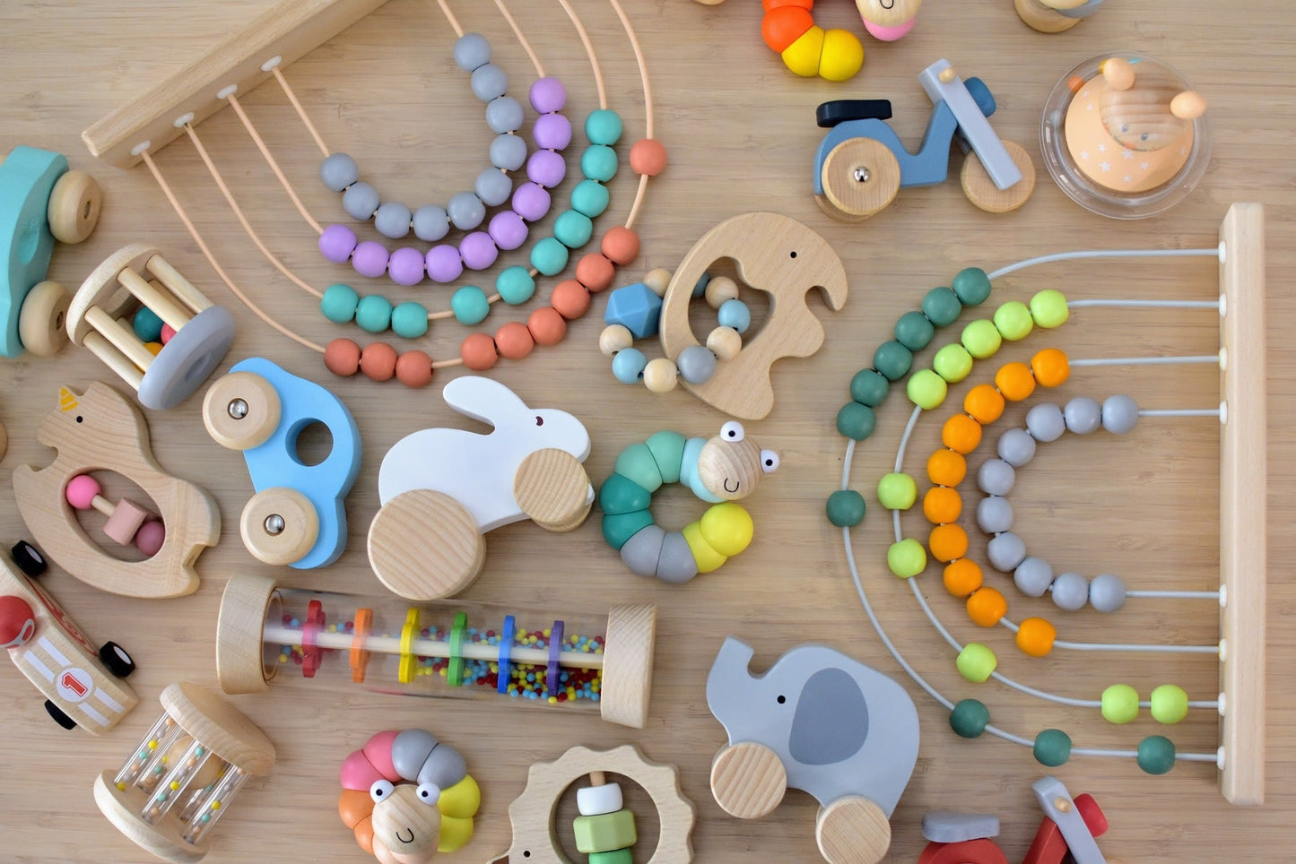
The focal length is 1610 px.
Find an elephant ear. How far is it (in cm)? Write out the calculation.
Pixel: (829, 719)
Opposite edges: (815, 764), (844, 669)
Size in pixels = sqrt((844 - 815)^2 + (764 - 669)^2) = 99 px
True size: about 4.5 cm
Depth = focal length * true size / size in pixels = 1610 * 4.5 / 99 = 73.2 cm
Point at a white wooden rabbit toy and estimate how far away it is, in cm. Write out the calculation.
Pixel: (474, 488)
Opposite edges: (372, 565), (569, 415)
Size in pixels = sqrt((569 - 372)^2 + (565 - 415)^2) = 248 px
True size: about 11.5 cm
Depth = focal length * true size / size in pixels = 1610 * 11.5 / 248 = 74.7 cm
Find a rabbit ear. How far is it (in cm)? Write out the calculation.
Pixel: (482, 399)
Opposite edges: (442, 390), (529, 410)
Size in pixels = sqrt((529 - 442)^2 + (410 - 390)^2) = 89 px
True size: about 4.2 cm
Depth = focal length * true size / size in pixels = 1610 * 4.2 / 89 = 76.0 cm
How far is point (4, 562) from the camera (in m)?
0.763
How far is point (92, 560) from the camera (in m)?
0.770
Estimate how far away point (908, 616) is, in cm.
77.5
